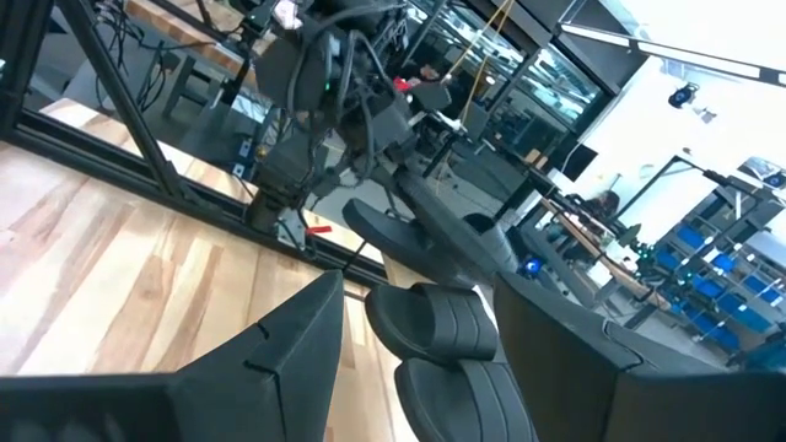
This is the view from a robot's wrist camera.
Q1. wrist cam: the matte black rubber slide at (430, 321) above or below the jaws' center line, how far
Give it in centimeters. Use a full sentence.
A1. For the arm to point straight at the matte black rubber slide at (430, 321), its up/down shift in the gripper's own frame is 18.6 cm down.

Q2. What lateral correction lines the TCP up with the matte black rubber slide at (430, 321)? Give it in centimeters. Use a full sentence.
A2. The lateral move that lines the hand up with the matte black rubber slide at (430, 321) is 2.8 cm to the right.

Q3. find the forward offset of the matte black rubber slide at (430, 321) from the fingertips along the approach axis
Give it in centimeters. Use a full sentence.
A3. Only counting the approach direction, the matte black rubber slide at (430, 321) is forward of the fingertip plane by 24.8 cm.

